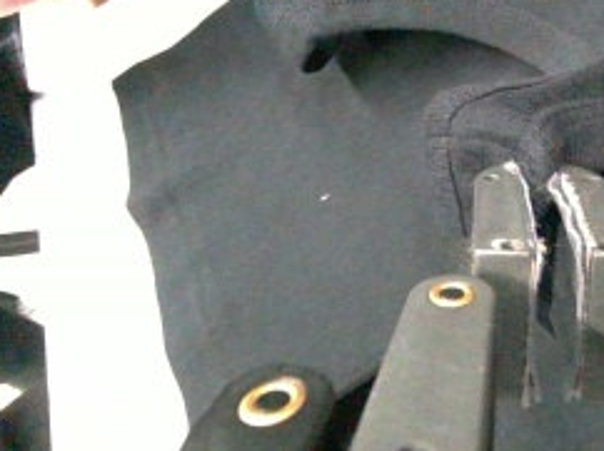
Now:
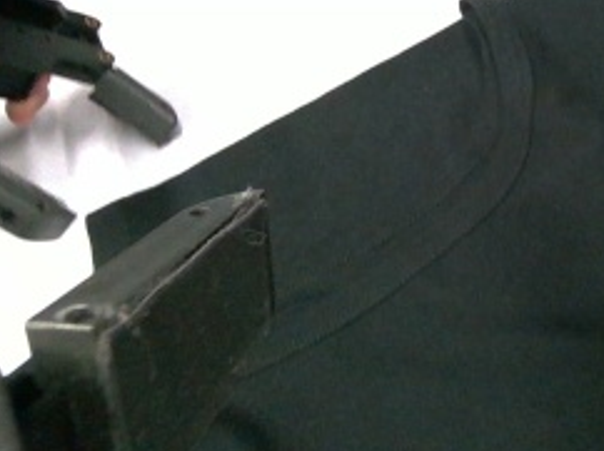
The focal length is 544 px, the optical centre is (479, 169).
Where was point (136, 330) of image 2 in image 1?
on the gripper
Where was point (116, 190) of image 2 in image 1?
[135, 62]
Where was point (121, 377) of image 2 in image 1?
on the gripper
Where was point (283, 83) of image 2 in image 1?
out of view
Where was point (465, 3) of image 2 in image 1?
out of view
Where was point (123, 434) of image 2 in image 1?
on the gripper
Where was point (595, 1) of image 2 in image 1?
out of view
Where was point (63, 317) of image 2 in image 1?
on the gripper
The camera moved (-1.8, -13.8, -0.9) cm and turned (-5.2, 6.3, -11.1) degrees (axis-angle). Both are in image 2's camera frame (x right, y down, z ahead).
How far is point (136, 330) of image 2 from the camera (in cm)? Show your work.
Same point in image 1: it moves with the camera, so can't triangulate
Depth by eye ≈ 5.7 cm
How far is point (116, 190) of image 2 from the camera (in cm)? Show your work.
Same point in image 1: (135, 62)
Lens distortion: small
With the camera's turn undone = (135, 62) rotated by (5.2, -6.3, 11.1) degrees = (69, -79)
Parallax in y = -79 - 190 = -269 px
Pixels from centre = -79 - 169 = -248 px
Depth = (focal length * move down - pixels from centre * move ahead) / parallax = (544 * (-13.8) - (-248) * (-0.9)) / (-269) = (-7507.2 - 223.2) / (-269) = -7730.4 / (-269) = 28.7 cm
